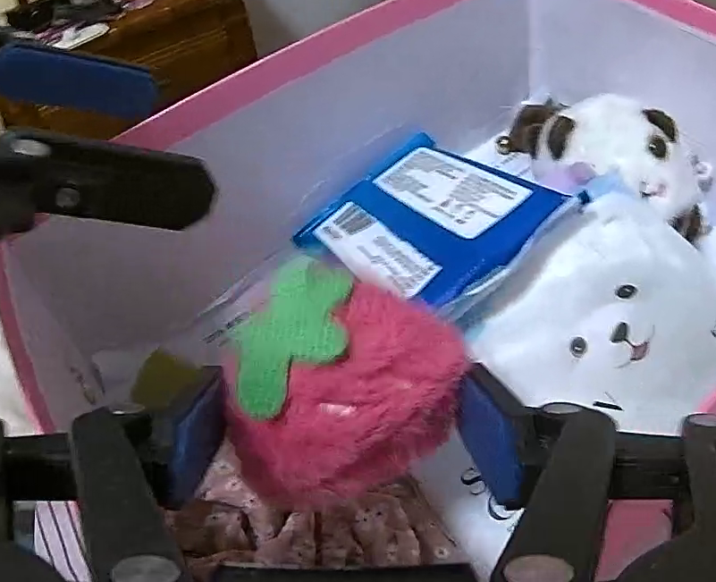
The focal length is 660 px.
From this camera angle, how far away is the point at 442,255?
9.45 inches

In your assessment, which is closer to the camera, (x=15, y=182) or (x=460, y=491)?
(x=15, y=182)

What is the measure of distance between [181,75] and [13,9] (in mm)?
328

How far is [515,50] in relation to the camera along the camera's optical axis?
0.337 metres

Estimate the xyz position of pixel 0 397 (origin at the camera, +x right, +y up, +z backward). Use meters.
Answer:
(-0.356, -0.113, -0.593)

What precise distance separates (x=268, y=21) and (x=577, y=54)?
1300mm

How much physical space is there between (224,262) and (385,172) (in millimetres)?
86

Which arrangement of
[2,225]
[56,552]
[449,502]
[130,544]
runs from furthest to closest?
[56,552] > [449,502] > [2,225] > [130,544]

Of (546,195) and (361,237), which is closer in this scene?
(546,195)

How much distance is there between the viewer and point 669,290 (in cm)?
21.4

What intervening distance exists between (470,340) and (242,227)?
12.5 cm

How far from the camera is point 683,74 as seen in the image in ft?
0.865

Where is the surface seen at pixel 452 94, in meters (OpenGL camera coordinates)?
(0.049, 0.100, -0.329)

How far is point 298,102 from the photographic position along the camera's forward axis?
274 millimetres

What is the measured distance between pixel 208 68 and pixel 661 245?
0.973 meters

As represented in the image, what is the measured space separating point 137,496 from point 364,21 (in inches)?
9.57

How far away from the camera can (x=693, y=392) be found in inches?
8.17

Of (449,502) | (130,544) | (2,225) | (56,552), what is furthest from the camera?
(56,552)

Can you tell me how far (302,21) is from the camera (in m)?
1.505

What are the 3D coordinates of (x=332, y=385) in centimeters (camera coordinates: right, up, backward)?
(-0.5, -1.9, -13.0)

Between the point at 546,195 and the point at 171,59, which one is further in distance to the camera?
the point at 171,59

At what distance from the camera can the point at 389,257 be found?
259 millimetres

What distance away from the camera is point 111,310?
0.275 metres
